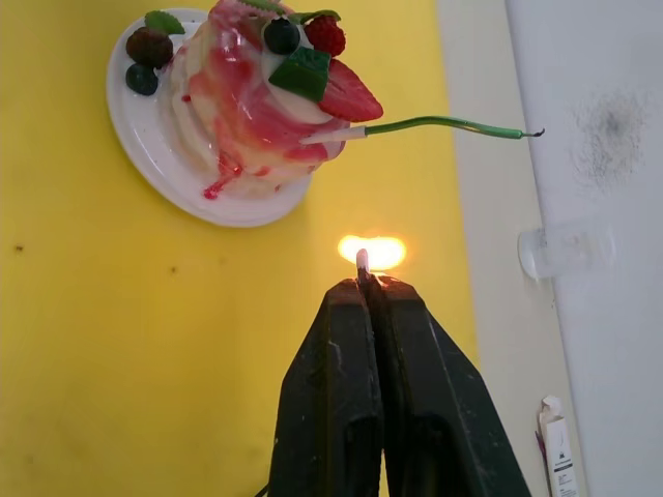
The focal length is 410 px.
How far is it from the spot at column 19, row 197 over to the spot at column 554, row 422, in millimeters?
about 560 millimeters
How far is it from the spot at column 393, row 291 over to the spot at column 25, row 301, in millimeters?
about 150 millimeters
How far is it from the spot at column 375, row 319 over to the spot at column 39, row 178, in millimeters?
about 160 millimeters
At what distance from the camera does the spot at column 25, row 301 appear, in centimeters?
about 15.3 centimeters
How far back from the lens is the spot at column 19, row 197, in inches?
about 6.2 inches
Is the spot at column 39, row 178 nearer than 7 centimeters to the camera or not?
no
